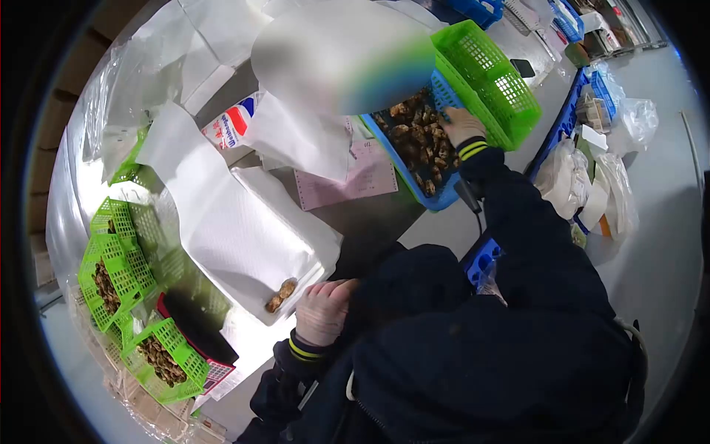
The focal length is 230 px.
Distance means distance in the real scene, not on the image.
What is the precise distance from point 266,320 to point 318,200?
304 millimetres

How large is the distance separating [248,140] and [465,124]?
1.522 feet

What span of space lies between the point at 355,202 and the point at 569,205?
1.635 m

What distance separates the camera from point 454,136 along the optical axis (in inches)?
16.30

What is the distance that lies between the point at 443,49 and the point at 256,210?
61.4cm

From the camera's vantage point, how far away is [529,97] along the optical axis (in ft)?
1.528

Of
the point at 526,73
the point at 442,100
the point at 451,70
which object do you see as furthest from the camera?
the point at 526,73

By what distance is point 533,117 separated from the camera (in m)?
0.469

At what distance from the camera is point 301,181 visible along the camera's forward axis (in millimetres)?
498

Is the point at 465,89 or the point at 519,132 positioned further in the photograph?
the point at 519,132

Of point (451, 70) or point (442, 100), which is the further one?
point (442, 100)

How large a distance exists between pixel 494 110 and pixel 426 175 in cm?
30.7

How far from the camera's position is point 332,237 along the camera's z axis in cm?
50.2

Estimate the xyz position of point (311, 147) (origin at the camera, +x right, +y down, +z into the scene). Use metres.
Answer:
(-0.137, -0.167, 0.484)

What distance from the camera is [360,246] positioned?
23.17 inches

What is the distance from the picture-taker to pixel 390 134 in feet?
1.608

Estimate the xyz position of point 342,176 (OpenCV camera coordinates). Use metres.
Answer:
(-0.069, -0.106, 0.524)

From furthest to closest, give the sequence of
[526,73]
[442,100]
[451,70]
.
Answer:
1. [526,73]
2. [442,100]
3. [451,70]

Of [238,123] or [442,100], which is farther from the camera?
[442,100]

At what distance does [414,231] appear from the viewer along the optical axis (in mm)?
1095

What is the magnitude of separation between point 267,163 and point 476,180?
445 mm

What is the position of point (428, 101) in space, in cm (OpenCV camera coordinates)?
(14.2, -30.3, 50.2)

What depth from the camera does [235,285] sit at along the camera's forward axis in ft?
1.391
